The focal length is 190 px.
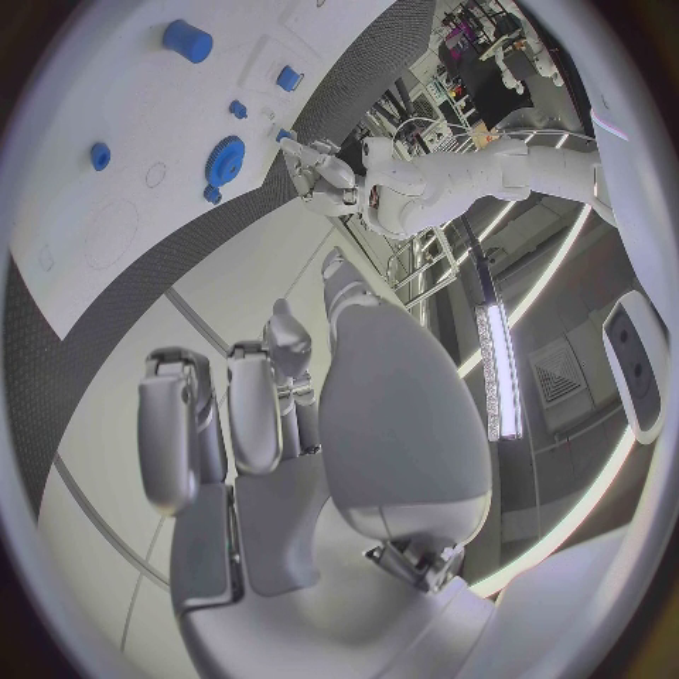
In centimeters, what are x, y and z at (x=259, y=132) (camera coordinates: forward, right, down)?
(20.2, -10.6, -24.0)

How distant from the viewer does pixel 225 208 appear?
0.29 m

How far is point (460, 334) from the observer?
242.9cm

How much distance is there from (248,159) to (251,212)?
191mm

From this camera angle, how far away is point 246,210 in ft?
1.24

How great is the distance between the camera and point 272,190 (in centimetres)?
41.4

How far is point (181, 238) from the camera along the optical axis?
0.749ft

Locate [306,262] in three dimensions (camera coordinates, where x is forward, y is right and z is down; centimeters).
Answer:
(131.4, -19.3, -44.2)

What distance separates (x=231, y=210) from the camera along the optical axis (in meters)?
0.31

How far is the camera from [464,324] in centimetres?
241.4

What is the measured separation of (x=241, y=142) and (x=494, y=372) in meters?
0.77

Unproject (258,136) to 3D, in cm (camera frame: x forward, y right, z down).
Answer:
(20.7, -11.0, -23.9)

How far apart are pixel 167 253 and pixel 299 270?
1106 millimetres

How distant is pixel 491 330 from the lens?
0.53 metres

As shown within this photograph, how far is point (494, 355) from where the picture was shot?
1.654 feet
